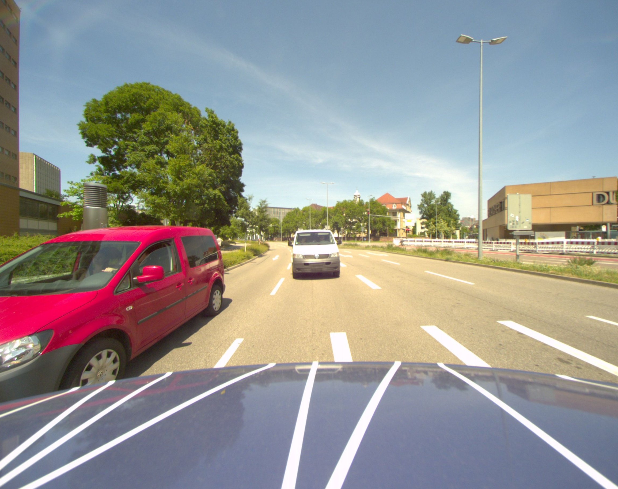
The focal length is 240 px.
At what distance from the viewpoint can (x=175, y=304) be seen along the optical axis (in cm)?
364

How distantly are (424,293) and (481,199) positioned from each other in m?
9.38

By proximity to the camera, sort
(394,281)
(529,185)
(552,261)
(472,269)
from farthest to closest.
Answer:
(529,185), (552,261), (472,269), (394,281)

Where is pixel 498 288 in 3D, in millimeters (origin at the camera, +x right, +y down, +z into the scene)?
(5778, 1328, 7294)

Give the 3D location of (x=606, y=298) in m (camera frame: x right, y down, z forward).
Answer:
(7.29, 1.31, 5.78)

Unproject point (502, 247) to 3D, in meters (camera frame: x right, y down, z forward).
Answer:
(23.98, 0.44, 29.56)

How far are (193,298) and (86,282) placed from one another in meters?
1.48

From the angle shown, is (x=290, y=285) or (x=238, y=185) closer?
(x=290, y=285)

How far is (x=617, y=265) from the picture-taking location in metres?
12.3

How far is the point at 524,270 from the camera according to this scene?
366 inches

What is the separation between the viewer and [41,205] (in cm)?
2077

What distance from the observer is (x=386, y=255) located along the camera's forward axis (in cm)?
2080

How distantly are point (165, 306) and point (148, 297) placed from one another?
540 mm

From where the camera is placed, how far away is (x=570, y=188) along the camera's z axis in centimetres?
2585

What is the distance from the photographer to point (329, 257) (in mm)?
9526

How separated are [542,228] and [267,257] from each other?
34.0m

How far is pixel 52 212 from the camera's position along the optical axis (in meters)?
22.5

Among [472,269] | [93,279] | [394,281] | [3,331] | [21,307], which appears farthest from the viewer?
[472,269]

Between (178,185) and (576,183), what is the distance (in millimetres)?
37990

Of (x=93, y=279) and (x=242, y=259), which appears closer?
(x=93, y=279)

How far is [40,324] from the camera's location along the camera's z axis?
2188 millimetres

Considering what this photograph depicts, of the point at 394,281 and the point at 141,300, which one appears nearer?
the point at 141,300

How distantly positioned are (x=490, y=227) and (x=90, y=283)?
4743 cm
